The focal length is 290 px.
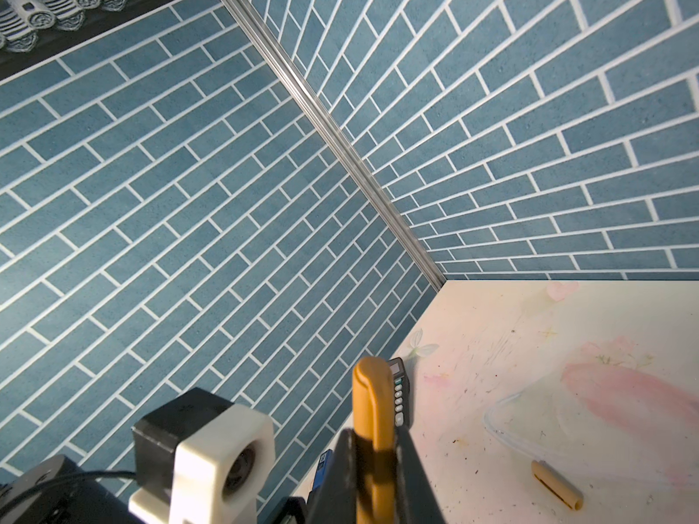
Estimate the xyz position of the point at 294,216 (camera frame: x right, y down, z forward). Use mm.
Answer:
(-123, -96, 695)

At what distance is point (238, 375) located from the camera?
2.067ft

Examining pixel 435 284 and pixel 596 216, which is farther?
pixel 435 284

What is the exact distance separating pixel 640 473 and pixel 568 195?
33.4 cm

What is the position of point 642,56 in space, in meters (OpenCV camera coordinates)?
(0.294, -0.194, 0.282)

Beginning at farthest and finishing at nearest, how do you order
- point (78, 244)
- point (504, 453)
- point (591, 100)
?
point (78, 244) > point (504, 453) > point (591, 100)

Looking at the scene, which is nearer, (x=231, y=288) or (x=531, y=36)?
(x=531, y=36)

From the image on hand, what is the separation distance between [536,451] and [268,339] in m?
0.519

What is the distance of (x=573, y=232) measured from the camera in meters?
0.456

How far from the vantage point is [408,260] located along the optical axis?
816 millimetres

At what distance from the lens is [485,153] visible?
0.480 meters

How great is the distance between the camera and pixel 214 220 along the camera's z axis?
62.9 centimetres

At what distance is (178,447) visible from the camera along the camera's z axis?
107mm

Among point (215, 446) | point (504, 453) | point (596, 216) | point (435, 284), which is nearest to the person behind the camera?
point (215, 446)

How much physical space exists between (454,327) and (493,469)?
0.292 meters

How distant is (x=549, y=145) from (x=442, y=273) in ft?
1.501

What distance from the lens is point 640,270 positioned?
1.362 ft

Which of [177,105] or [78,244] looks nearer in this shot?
[78,244]

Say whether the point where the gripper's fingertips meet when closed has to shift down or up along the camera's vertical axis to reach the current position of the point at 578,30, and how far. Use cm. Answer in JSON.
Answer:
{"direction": "up", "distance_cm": 28.5}

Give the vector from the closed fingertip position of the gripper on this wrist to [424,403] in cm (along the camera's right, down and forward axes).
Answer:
(13.6, 19.4, 44.2)

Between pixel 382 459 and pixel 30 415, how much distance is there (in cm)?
69.5

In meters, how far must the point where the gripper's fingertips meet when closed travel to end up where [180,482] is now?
0.069

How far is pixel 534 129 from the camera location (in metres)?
0.401

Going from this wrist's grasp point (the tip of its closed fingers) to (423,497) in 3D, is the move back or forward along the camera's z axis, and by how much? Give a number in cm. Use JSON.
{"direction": "back", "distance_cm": 2.9}

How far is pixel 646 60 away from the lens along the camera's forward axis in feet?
0.926

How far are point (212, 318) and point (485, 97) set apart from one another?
0.610m

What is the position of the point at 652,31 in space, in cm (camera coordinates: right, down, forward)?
(28.8, -20.7, 26.8)
